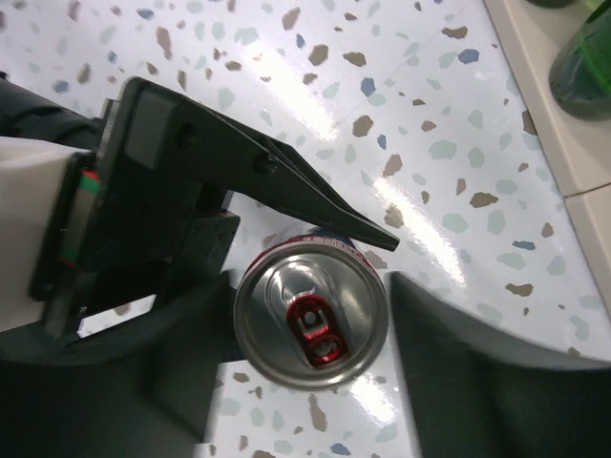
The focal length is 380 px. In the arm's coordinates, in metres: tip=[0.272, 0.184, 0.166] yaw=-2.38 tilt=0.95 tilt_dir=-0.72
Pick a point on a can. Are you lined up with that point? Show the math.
Can: at (310, 305)
Where the gripper would land if lowered straight down: (309, 279)
Error right in the picture ≈ 0.004 m
Error up in the picture ≈ -0.006 m
Picture right, in the arm's axes = (cos(yaw), sin(yaw)) = (cos(-2.38), sin(-2.38)) = (-0.724, -0.690)
Picture up, in the arm's axes = (-sin(yaw), cos(yaw)) = (0.690, -0.724)
Move = error right * picture right + error up * picture up = 0.004 * (-0.724, -0.690) + (-0.006) * (0.690, -0.724) = (-0.007, 0.002) m
Goal = tip + move = (0.272, 0.184) + (-0.007, 0.002) = (0.265, 0.186) m
Length of the move = sqrt((-0.007)^2 + 0.002^2) = 0.007 m
Lined up (within 0.02 m)? 0.007 < 0.02, so yes
